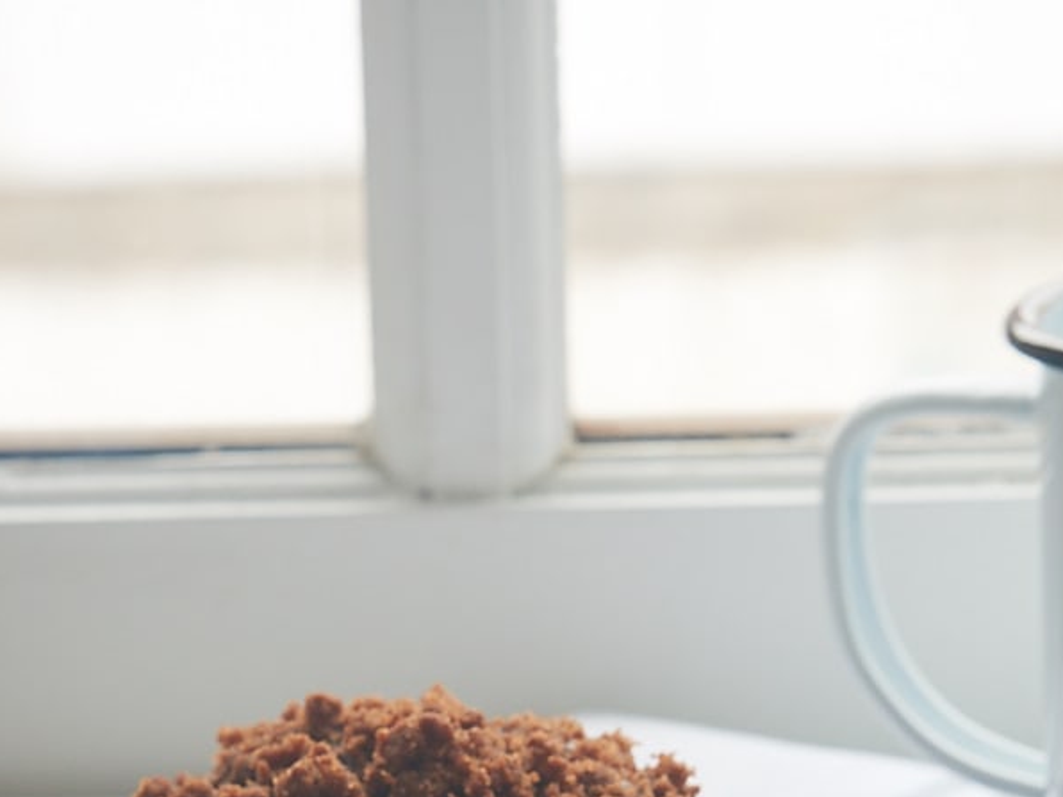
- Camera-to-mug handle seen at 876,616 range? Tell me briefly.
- Somewhere near 0.580 m.
